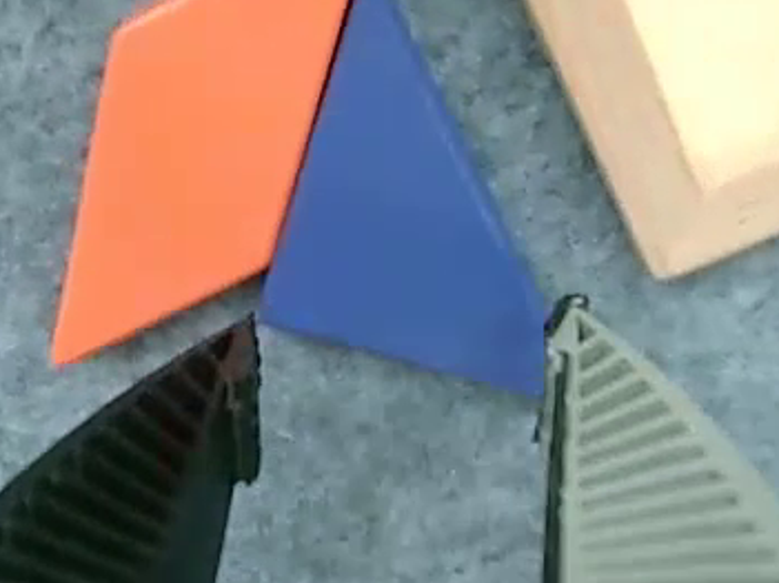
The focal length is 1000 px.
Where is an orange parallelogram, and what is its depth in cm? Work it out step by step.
Position in the image: (211, 87)
Edge pixels: (102, 89), (302, 149)
Apparent size = sqrt((302 - 102)^2 + (149 - 89)^2) = 209 px
Real size: about 2.5 cm
Distance = focal length * real size / apparent size = 1000 * 2.5 / 209 = 12.0 cm
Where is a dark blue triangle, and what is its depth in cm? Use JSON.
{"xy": [398, 264], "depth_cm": 12.7}
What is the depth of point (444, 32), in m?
0.124
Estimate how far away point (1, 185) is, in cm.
13.3
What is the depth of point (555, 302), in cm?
13.0
